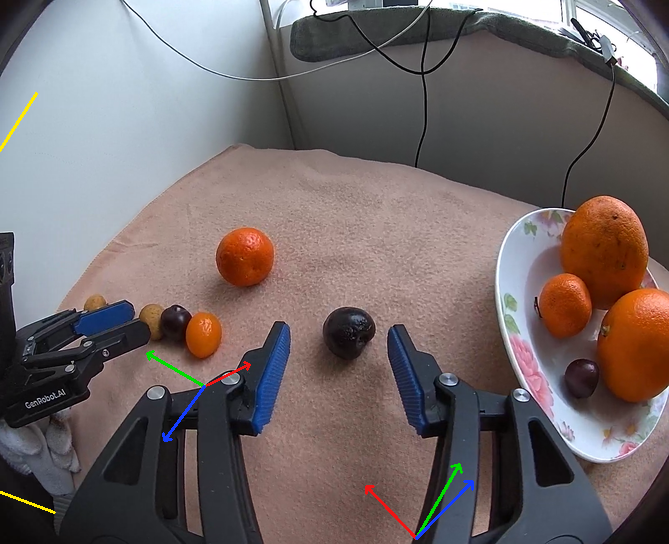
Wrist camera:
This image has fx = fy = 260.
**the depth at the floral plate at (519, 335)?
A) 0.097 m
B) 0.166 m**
A

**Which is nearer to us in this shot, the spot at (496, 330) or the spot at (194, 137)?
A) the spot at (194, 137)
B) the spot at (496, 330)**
B

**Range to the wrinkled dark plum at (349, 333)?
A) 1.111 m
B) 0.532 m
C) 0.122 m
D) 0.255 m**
C

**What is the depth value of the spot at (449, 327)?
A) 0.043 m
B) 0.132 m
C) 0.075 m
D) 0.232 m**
B

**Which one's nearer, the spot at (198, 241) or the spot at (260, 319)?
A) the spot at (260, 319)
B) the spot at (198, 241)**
A

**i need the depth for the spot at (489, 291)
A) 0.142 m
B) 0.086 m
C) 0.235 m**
A

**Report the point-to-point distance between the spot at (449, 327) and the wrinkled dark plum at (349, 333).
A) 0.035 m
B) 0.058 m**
B

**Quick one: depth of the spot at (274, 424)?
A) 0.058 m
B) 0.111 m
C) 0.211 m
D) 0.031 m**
B

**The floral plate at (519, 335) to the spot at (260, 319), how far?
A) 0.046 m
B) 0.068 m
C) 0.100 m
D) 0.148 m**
D

